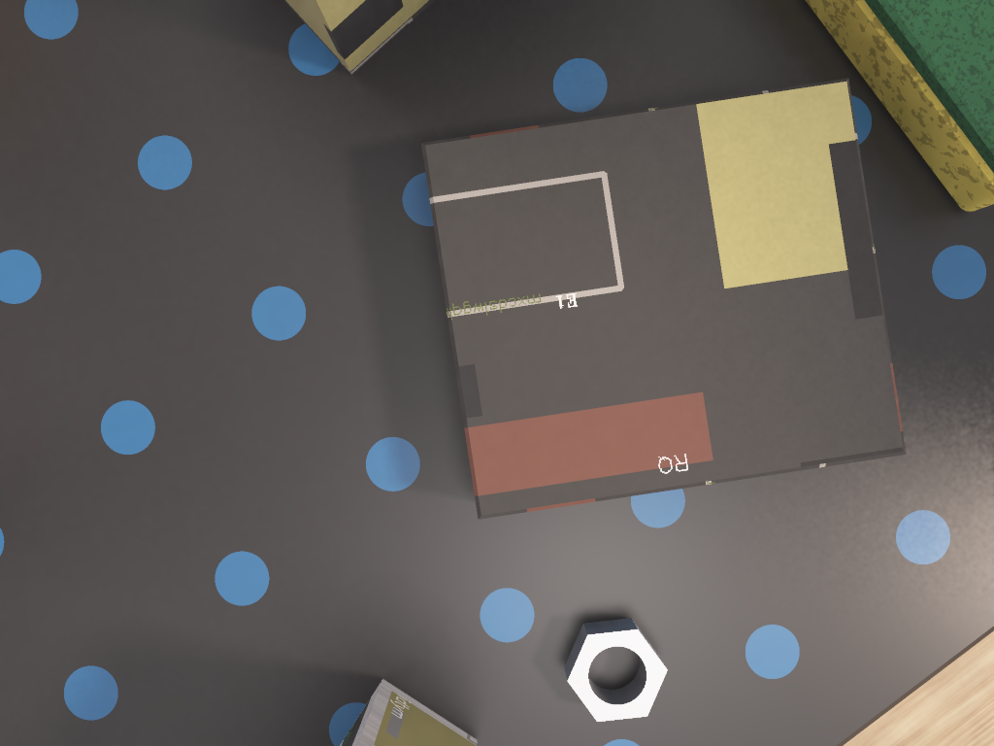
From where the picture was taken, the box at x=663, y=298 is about 19 centimeters away.
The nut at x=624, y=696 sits 21 centimeters from the camera.
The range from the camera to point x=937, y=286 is 22 centimeters.
